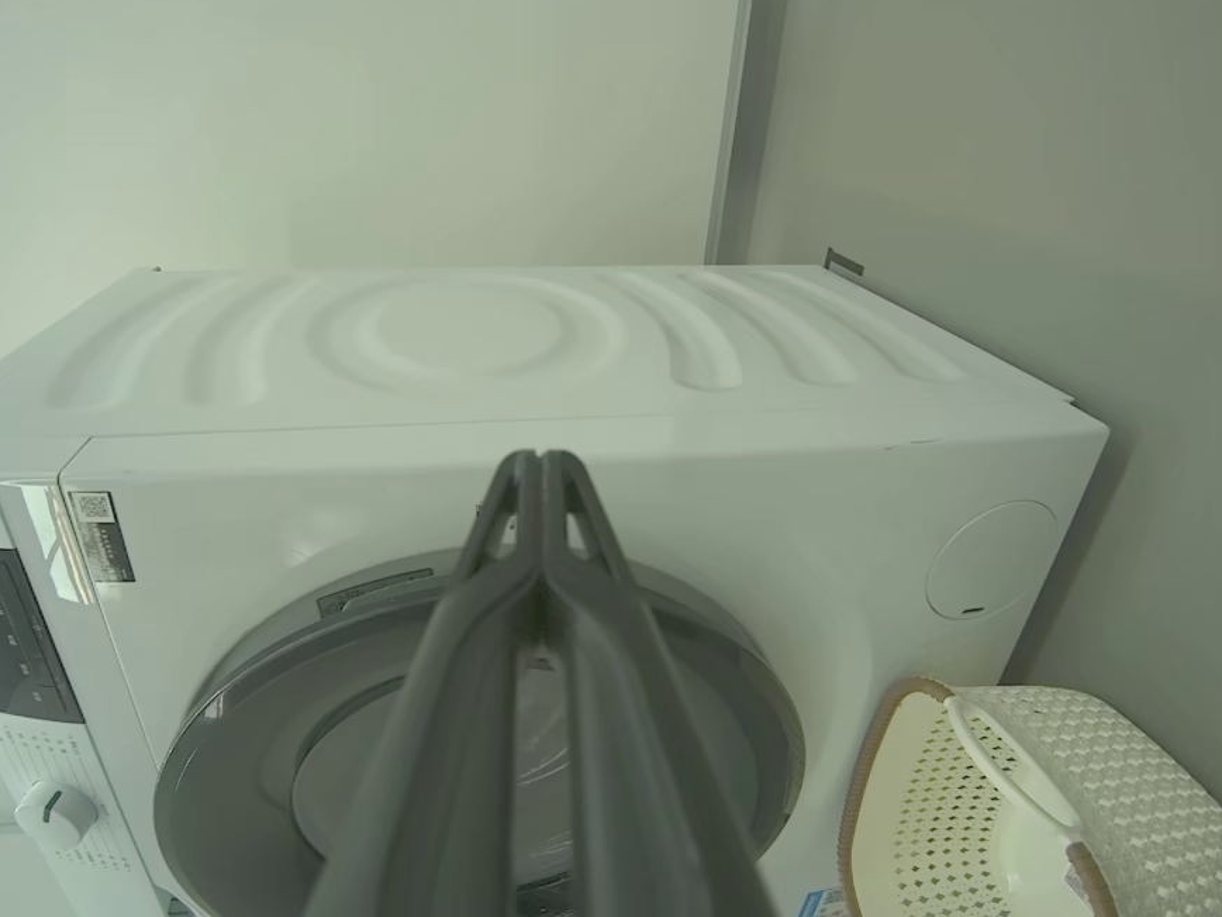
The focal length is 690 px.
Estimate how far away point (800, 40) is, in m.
1.00
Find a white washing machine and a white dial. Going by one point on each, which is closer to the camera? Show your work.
White washing machine: at (182, 499), depth ≈ 43.2 cm
White dial: at (57, 813), depth ≈ 55.1 cm
Comparison: 43.2 < 55.1
Answer: white washing machine
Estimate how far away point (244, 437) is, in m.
0.47
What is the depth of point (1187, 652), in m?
0.45
